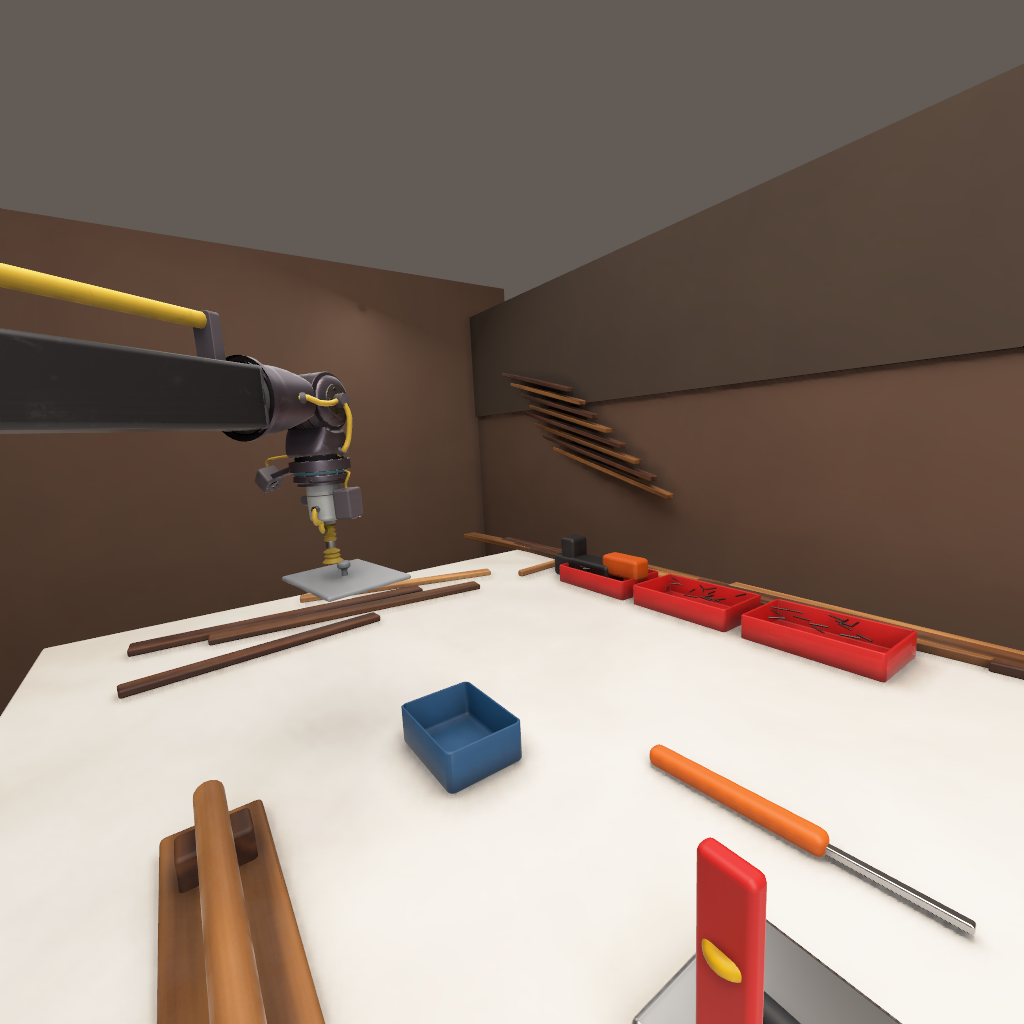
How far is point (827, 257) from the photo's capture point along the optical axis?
1.06m

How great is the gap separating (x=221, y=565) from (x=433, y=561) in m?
0.84

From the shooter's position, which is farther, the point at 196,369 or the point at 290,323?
the point at 290,323

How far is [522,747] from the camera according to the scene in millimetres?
605

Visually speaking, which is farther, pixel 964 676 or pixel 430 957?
pixel 964 676

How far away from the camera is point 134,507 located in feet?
5.27

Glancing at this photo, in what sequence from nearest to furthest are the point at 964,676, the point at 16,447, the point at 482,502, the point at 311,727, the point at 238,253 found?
the point at 311,727 → the point at 964,676 → the point at 16,447 → the point at 238,253 → the point at 482,502

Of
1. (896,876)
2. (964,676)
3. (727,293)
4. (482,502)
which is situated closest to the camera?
(896,876)

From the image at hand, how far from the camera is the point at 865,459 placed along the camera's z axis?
1.06 m

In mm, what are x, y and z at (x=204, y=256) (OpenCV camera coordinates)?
(-1040, -864, 1654)

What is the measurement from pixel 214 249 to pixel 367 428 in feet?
2.55

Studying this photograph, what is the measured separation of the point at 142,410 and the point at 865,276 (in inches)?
49.53

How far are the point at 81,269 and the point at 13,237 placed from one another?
15.3cm

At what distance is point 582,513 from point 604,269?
820 mm

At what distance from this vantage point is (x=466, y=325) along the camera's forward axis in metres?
2.24

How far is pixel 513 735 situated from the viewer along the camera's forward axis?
56.8 cm

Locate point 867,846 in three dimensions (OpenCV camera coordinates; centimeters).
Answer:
(31.9, 30.0, 43.9)

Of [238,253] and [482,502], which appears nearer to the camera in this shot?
[238,253]

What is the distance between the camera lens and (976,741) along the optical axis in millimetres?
573

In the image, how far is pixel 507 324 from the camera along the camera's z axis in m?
2.02

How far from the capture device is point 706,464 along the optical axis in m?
1.37

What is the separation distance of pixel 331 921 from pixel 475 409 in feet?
6.82

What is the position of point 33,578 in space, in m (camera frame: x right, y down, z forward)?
(-1.450, 0.202, 1.483)
